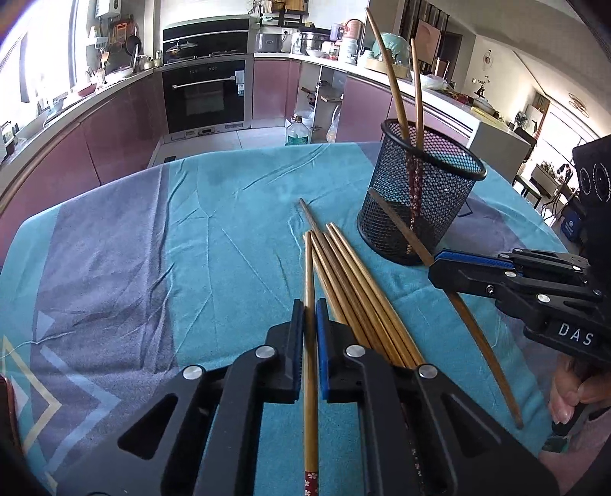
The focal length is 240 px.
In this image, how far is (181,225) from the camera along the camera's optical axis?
6.65 inches

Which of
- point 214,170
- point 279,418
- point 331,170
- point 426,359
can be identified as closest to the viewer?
point 279,418

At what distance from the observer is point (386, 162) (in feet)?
0.454

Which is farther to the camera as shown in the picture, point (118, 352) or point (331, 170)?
point (331, 170)

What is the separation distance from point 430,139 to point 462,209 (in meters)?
0.123

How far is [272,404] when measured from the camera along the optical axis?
9.8 cm

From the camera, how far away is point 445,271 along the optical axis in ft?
0.327

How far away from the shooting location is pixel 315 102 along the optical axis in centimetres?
140.6

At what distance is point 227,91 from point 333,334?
217.9cm

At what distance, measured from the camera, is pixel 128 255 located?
0.143 m

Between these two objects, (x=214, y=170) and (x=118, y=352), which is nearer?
(x=118, y=352)

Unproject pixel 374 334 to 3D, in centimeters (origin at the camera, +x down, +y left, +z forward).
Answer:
(5.1, -3.9, 12.5)

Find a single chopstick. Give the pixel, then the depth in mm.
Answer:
(309,267), 149 mm

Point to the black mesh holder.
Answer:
[416, 198]

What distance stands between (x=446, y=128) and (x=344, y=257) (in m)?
0.681

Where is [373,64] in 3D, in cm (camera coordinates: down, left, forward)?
(-80.5, -29.8, 78.3)

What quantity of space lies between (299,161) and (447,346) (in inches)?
8.97

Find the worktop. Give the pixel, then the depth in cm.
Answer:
[191, 243], 15.9 cm

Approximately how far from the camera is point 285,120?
2034 millimetres

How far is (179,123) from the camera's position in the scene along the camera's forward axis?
1.674 m
